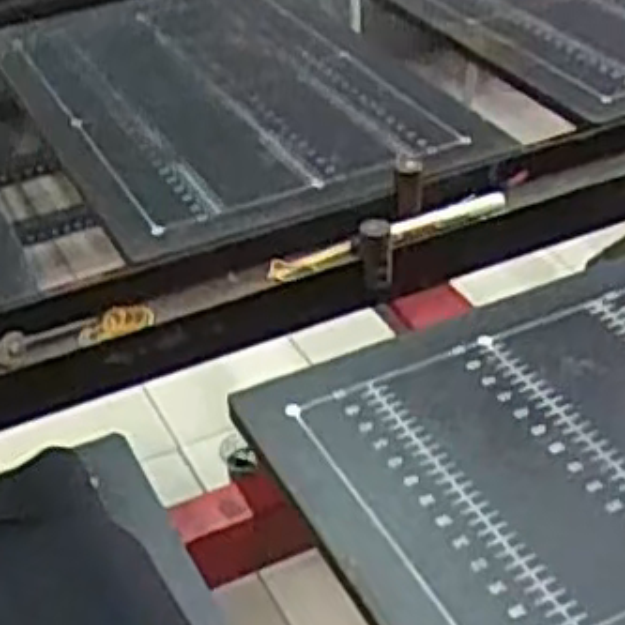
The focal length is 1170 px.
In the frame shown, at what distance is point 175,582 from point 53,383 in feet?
0.85

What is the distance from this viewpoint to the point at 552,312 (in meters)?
0.93

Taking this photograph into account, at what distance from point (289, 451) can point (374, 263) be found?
0.22 metres

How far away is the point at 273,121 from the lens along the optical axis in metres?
1.24

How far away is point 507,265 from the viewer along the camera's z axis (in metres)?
1.01

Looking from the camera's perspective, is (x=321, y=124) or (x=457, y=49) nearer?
(x=321, y=124)

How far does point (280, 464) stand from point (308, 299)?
0.20 metres

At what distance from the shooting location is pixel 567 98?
4.374 feet

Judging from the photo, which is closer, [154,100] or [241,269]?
[241,269]

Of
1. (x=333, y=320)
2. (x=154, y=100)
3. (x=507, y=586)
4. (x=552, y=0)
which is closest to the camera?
(x=507, y=586)

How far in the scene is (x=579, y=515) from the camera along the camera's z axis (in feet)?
2.49

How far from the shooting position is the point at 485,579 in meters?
0.72

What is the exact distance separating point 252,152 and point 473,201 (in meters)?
0.25

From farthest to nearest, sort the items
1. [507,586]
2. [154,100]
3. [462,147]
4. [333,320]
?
[154,100] → [462,147] → [333,320] → [507,586]

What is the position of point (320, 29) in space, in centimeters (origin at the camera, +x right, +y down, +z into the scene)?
(0.9, -35.3, 145.1)

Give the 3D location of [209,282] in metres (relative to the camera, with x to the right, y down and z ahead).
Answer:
(-0.087, -0.025, 0.987)

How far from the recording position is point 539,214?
1.03m

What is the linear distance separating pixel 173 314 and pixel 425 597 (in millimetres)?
337

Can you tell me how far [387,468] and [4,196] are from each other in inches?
82.33

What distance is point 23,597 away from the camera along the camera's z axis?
66.5 cm

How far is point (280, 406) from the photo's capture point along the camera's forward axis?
855 millimetres

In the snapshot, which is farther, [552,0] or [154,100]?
[552,0]

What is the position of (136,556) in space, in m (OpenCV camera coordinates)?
(-0.105, 0.145, 0.700)
